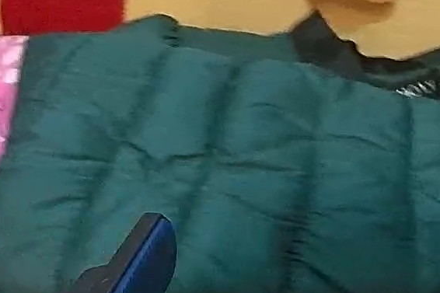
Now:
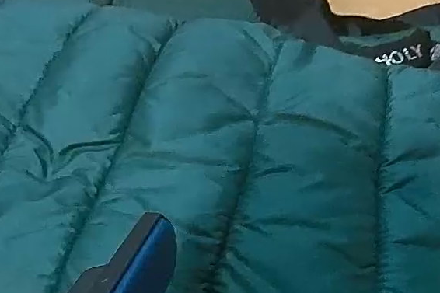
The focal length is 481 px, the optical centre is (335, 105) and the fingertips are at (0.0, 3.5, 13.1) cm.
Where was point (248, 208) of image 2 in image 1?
[315, 200]
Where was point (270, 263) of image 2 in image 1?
[334, 237]
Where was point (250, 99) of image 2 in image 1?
[309, 123]
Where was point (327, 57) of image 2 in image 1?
[363, 91]
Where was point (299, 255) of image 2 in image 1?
[356, 232]
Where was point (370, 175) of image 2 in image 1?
[402, 177]
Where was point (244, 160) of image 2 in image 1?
[308, 167]
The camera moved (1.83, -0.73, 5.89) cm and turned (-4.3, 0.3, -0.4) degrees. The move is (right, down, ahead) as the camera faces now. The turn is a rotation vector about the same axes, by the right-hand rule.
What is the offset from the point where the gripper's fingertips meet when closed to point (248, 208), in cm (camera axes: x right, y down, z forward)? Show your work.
Match in image 1: (315, 200)
Lens distortion: small
With the camera's turn undone = (315, 200) rotated by (4.3, -0.3, 0.4) degrees = (312, 163)
Disparity in x = 312 - 248 = 64 px
Pixels from centre = 312 - 335 = -23 px
Depth = (focal length * move right - pixels from centre * move ahead) / disparity = (481 * 1.83 - (-23) * 5.89) / 64 = (880.23 - (-135.47)) / 64 = 1015.7 / 64 = 15.9 cm
Right of the camera: about -3.0 cm
Down from the camera: about 3.5 cm
Offset = (right, down, depth) - fingertips = (-3.0, 3.5, 15.9) - (0.0, 3.5, 13.1) = (-3.0, 0.0, 2.8) cm
Between the fingers? no
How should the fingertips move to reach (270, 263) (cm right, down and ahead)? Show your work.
Match in image 1: (334, 237)
Lens distortion: small
With the camera's turn undone = (334, 237) rotated by (4.3, -0.3, 0.4) degrees = (331, 199)
Disparity in y = 199 - 263 = -64 px
Pixels from centre = 199 - 105 = 94 px
Depth = (focal length * move down - pixels from centre * move ahead) / disparity = (481 * (-0.73) - 94 * 5.89) / (-64) = (-351.13 - 553.66) / (-64) = -904.79 / (-64) = 14.1 cm
Right of the camera: about -2.0 cm
Down from the camera: about 4.8 cm
Offset = (right, down, depth) - fingertips = (-2.0, 4.8, 14.1) - (0.0, 3.5, 13.1) = (-2.0, 1.3, 1.0) cm
Between the fingers? maybe
